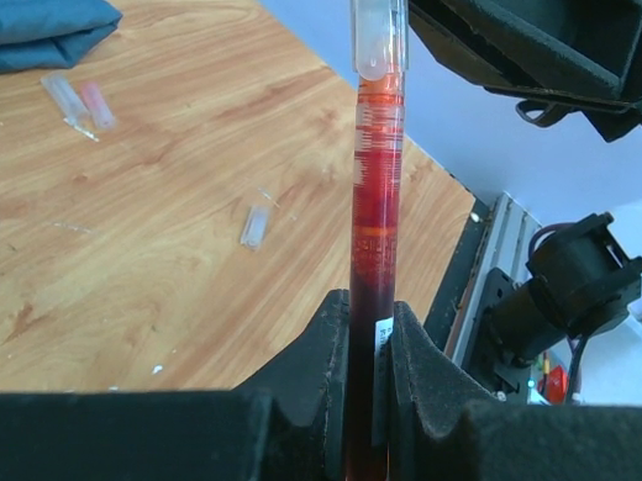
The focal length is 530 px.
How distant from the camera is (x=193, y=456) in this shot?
3.3 centimetres

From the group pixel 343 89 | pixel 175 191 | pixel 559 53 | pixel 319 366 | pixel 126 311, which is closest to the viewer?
pixel 319 366

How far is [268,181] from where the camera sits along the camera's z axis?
0.471 m

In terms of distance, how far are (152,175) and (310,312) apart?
5.98 inches

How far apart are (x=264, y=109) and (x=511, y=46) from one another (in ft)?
1.454

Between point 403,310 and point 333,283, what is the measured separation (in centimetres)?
30.8

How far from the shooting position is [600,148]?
0.683m

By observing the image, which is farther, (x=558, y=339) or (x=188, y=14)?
(x=188, y=14)

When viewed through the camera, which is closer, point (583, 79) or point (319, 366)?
point (319, 366)

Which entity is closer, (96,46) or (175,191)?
(175,191)

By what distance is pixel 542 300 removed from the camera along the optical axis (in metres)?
0.457

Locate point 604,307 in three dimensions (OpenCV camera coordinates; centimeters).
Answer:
(23.0, 5.5, 41.1)

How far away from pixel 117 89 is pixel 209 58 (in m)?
0.129

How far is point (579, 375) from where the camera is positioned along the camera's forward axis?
51.8cm

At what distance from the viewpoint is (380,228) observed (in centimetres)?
10.4

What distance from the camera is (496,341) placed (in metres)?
0.487

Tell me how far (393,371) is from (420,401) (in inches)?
0.64

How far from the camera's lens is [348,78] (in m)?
0.757

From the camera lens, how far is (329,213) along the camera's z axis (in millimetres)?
489

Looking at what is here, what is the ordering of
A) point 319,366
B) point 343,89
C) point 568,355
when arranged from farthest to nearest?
point 343,89, point 568,355, point 319,366

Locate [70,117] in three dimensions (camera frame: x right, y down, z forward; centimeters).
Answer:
(-17.3, -8.5, 38.8)

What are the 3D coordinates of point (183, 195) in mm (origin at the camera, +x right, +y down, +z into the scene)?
(-100, -33, 404)

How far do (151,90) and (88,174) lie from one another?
0.403ft
